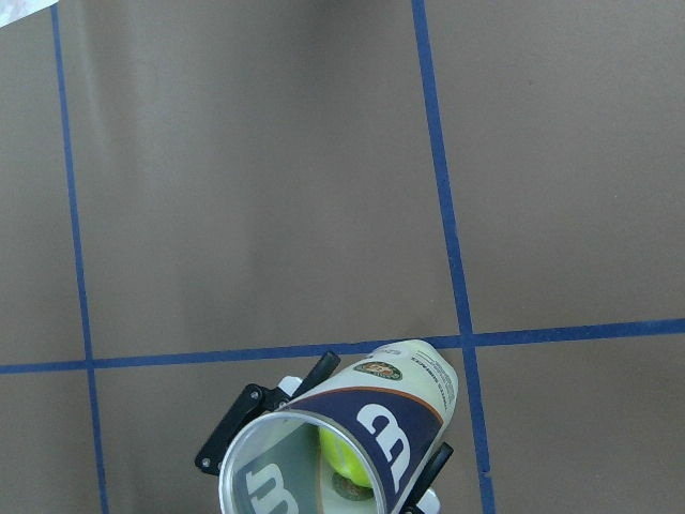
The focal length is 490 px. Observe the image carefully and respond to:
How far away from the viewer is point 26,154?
22.18 inches

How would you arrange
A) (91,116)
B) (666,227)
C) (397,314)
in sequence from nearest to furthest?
(666,227) → (397,314) → (91,116)

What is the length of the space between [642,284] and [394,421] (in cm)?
22.5

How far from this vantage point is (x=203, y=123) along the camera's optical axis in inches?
18.68

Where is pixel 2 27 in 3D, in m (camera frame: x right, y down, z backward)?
(-0.400, -0.268, -0.577)

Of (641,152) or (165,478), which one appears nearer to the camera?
(641,152)

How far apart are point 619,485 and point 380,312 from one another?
210mm

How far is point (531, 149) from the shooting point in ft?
1.205

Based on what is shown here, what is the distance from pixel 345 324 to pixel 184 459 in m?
0.221

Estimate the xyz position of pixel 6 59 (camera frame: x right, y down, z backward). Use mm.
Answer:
(-392, -229, -574)

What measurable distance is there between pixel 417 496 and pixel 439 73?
0.998 feet

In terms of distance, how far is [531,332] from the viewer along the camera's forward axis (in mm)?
368

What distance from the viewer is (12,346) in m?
0.575

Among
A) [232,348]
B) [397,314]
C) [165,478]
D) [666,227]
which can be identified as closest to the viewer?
[666,227]

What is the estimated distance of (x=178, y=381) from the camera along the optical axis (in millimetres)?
488

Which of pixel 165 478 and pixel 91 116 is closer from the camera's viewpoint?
pixel 165 478

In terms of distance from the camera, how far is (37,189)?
0.557 m

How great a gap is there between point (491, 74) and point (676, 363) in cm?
24.4

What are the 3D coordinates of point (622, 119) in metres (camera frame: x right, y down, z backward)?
(0.196, -0.095, -0.345)

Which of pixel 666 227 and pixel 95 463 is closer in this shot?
pixel 666 227

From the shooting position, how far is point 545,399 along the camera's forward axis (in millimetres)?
365

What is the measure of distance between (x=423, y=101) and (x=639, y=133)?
15.6 cm

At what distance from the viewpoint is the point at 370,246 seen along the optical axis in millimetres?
414
